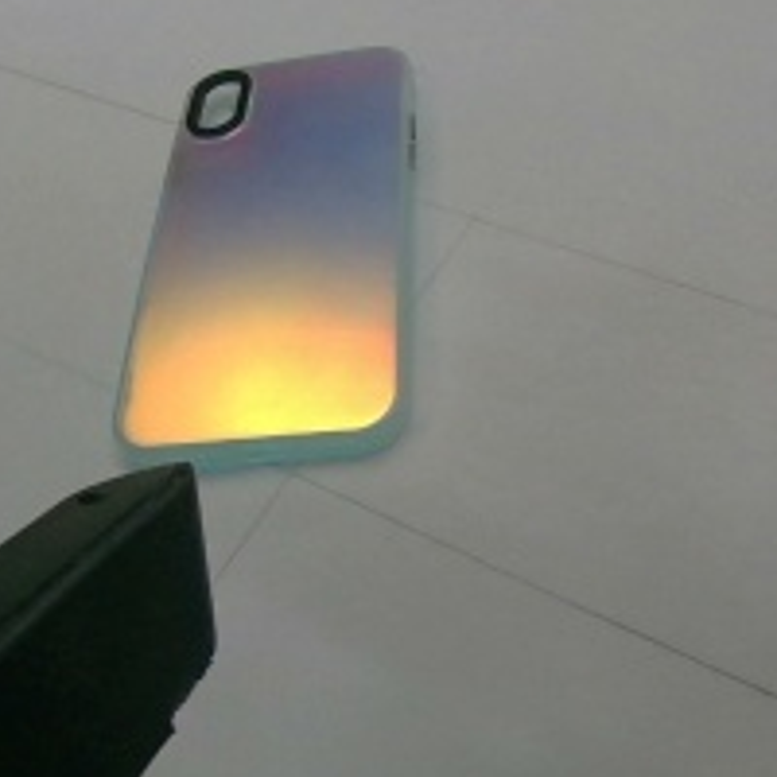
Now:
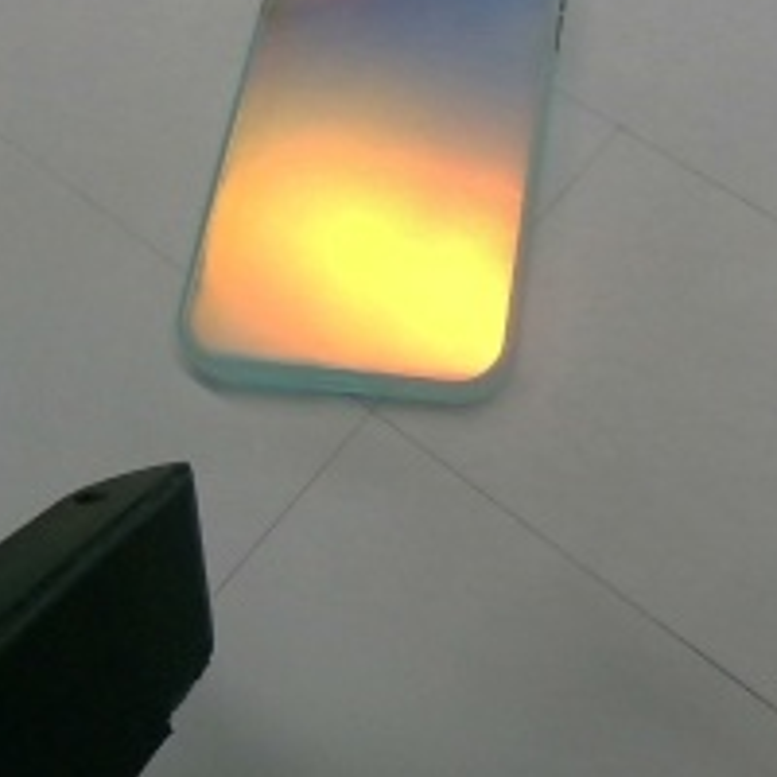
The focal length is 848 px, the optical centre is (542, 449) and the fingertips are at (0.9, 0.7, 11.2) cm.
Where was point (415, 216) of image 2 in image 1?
[308, 310]
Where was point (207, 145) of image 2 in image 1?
[129, 291]
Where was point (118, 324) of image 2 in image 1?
[60, 441]
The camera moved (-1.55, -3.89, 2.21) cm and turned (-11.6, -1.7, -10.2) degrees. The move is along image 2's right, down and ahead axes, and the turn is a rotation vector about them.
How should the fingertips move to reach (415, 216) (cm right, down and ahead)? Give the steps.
In image 1: (308, 310)
Lens distortion: small
Corrected for the turn = (308, 310) rotated by (11.6, 1.7, 10.2) degrees = (367, 87)
Shift in y = 87 - 216 = -129 px
Pixels from centre = 87 - 449 = -362 px
Depth = (focal length * move down - pixels from centre * move ahead) / shift = (848 * (-3.89) - (-362) * 2.21) / (-129) = (-3298.72 - (-800.02)) / (-129) = -2498.7 / (-129) = 19.4 cm
Right of the camera = (x - centre x) * depth / focal length = (415 - 542) * 19.4 / 848 = -2.9 cm
Down from the camera = (y - centre y) * depth / focal length = (216 - 449) * 19.4 / 848 = -5.3 cm
From the fingertips = (right, down, depth) - fingertips = (-2.9, -5.3, 19.4) - (0.9, 0.7, 11.2) = (-3.8, -6.0, 8.2) cm
Would the fingertips close on that exact spot? no
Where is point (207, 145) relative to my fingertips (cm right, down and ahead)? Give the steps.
In image 1: (129, 291)
Lens distortion: small
Corrected for the turn = (129, 291) rotated by (11.6, 1.7, 10.2) degrees = (184, 33)
Shift in y = 33 - 145 = -112 px
Pixels from centre = 33 - 449 = -416 px
Depth = (focal length * move down - pixels from centre * move ahead) / shift = (848 * (-3.89) - (-416) * 2.21) / (-112) = (-3298.72 - (-919.36)) / (-112) = -2379.36 / (-112) = 21.2 cm
Right of the camera = (x - centre x) * depth / focal length = (207 - 542) * 21.2 / 848 = -8.4 cm
Down from the camera = (y - centre y) * depth / focal length = (145 - 449) * 21.2 / 848 = -7.6 cm
From the fingertips = (right, down, depth) - fingertips = (-8.4, -7.6, 21.2) - (0.9, 0.7, 11.2) = (-9.3, -8.3, 10.0) cm
Would the fingertips close on that exact spot? no
